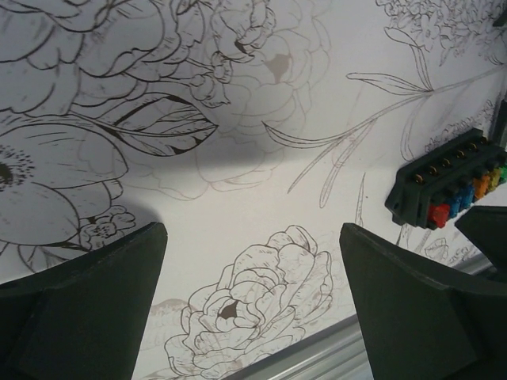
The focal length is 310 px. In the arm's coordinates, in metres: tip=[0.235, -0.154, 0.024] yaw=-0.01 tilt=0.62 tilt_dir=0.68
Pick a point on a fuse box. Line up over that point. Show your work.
Fuse box: at (448, 185)
Where the gripper would land: (222, 207)
Offset right in the image ≈ 0.164 m
Offset up in the image ≈ -0.015 m (as if seen from straight overhead; perspective puts the point's pixel above the landing spot)
Image right, in the arm's axes = (cos(yaw), sin(yaw)) = (cos(-0.01), sin(-0.01)) = (1.000, -0.010)
Image up, in the arm's axes = (-sin(yaw), cos(yaw)) = (0.010, 1.000)
Move = offset right × image right + offset up × image up = 0.164 × (1.000, -0.010) + (-0.015) × (0.010, 1.000) = (0.164, -0.017) m
New position = tip + move = (0.235, -0.154) + (0.164, -0.017) = (0.399, -0.171) m
Length of the move = √(0.164² + (-0.017)²) = 0.165 m
Already lined up (within 0.02 m)? 0.165 ≥ 0.02, so no
